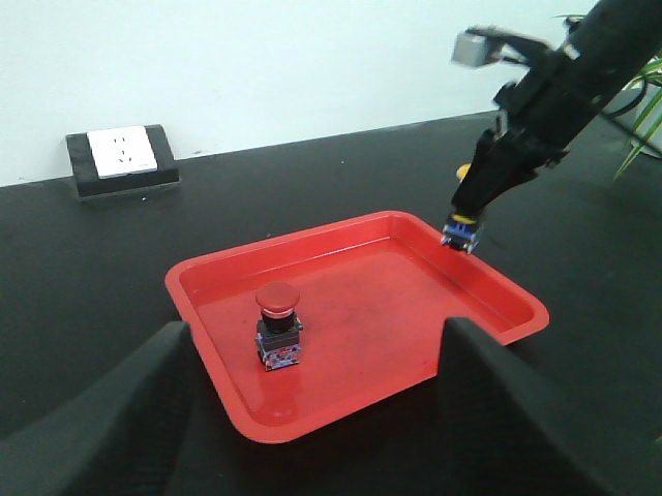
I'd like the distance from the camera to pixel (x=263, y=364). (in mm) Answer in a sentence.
The distance between the lens and pixel (x=263, y=364) is 469 mm.
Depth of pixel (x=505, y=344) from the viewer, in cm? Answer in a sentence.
The estimated depth of pixel (x=505, y=344) from the camera is 46.6 cm.
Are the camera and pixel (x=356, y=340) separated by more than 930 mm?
no
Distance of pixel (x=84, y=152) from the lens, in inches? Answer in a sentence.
Relative to the camera, pixel (x=84, y=152) sits at a depth of 30.3 in.
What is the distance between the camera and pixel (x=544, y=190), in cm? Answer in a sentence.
Looking through the camera, pixel (x=544, y=190) is about 83.0 cm away.
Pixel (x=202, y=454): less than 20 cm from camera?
no
